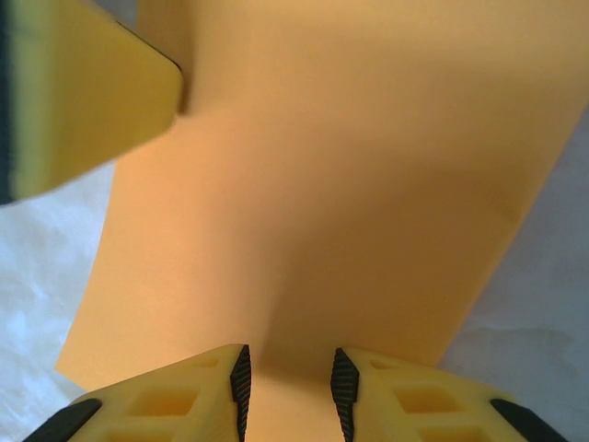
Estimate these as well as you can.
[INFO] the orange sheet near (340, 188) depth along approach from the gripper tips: 0.8 cm.
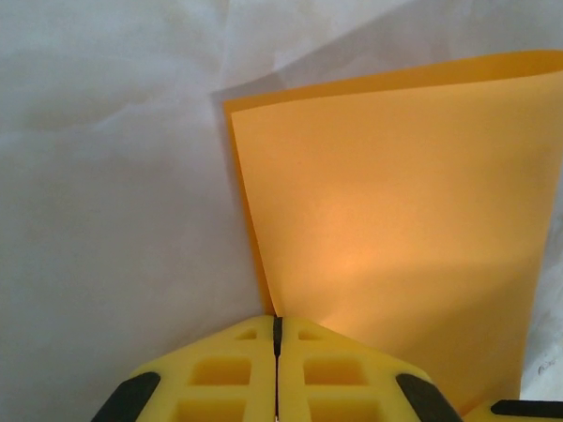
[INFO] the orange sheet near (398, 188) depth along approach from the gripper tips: 2.3 cm.
